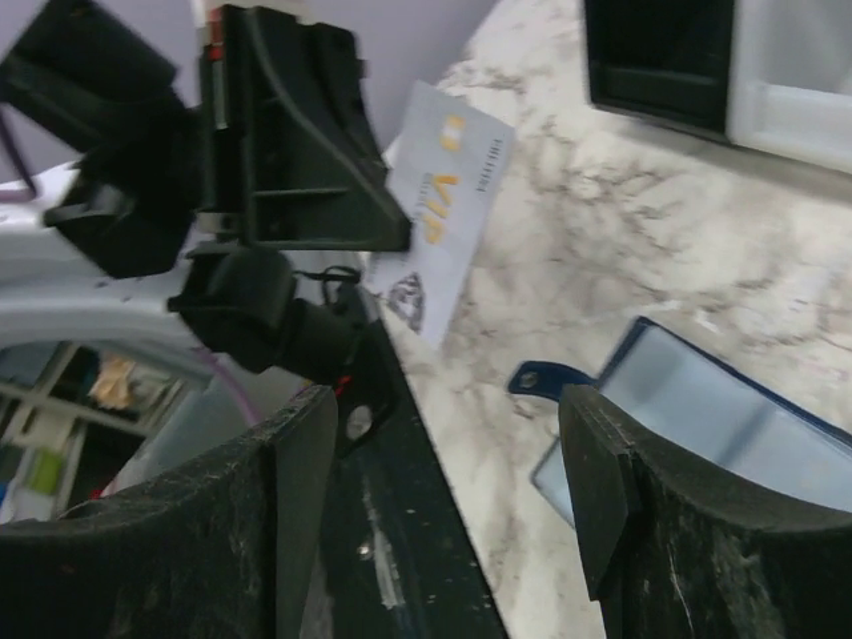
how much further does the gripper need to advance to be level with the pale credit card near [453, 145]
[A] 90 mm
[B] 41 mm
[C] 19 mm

[A] 90 mm

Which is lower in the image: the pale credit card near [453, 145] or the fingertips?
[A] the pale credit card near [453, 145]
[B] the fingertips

[B] the fingertips

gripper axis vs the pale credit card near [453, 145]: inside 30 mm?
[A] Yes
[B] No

[A] Yes

